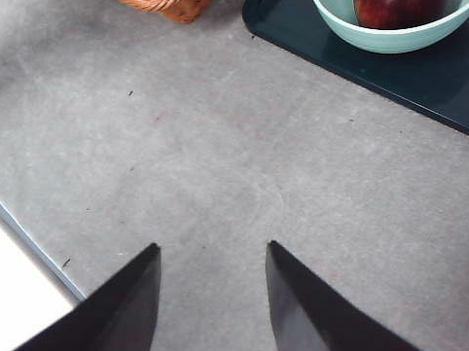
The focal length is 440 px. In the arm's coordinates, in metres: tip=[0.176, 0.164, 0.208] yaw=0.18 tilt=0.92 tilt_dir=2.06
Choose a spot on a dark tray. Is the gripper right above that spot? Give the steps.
Dark tray: at (457, 81)
Where the gripper would land: (318, 331)
Error right in the picture ≈ 0.114 m
Error up in the picture ≈ 0.158 m
Picture right, in the arm's axes = (cos(yaw), sin(yaw)) = (cos(0.18), sin(0.18)) = (0.984, 0.179)
Picture up, in the arm's axes = (-sin(yaw), cos(yaw)) = (-0.179, 0.984)
Move = error right × picture right + error up × picture up = 0.114 × (0.984, 0.179) + 0.158 × (-0.179, 0.984) = (0.084, 0.176) m
New position = tip + move = (0.176, 0.164) + (0.084, 0.176) = (0.260, 0.340) m
Length of the move = √(0.084² + 0.176²) = 0.195 m
Lined up (within 0.02 m)? 0.195 ≥ 0.02, so no
